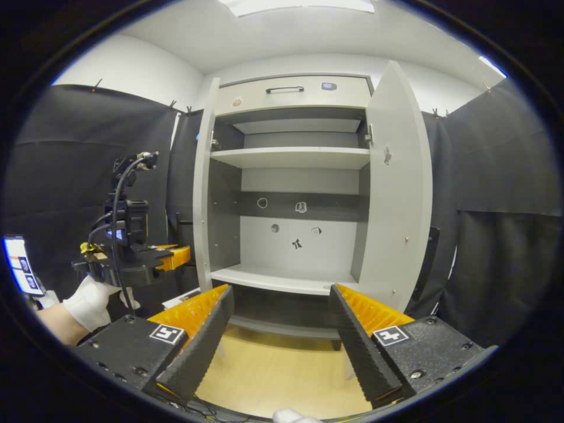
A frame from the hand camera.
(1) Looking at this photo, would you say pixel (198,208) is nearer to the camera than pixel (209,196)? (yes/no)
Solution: yes
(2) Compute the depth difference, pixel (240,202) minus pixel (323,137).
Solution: 11.0 cm
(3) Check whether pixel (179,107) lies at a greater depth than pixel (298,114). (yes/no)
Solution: yes
